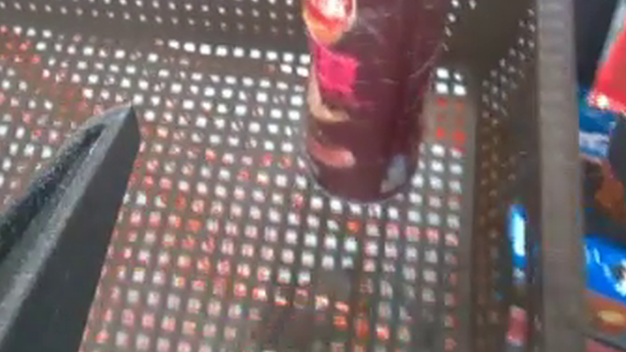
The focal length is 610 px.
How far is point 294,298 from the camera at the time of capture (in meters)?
0.32

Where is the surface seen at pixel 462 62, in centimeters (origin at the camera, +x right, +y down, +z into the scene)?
(9.3, -7.1, 37.8)

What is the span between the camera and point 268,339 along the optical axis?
0.31 meters

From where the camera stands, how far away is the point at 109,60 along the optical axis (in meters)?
0.39

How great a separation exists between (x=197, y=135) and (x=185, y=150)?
0.043ft

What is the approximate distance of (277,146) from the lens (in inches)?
14.04

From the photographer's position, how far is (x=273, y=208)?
1.115ft

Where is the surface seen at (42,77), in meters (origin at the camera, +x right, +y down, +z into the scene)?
(-0.170, -0.062, 0.385)

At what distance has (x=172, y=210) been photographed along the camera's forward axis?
1.121 feet

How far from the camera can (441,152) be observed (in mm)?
355

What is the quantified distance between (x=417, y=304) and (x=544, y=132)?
0.354 feet

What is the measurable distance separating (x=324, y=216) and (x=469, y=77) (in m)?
0.13

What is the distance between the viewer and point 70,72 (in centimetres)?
38.7

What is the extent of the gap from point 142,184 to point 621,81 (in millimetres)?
250
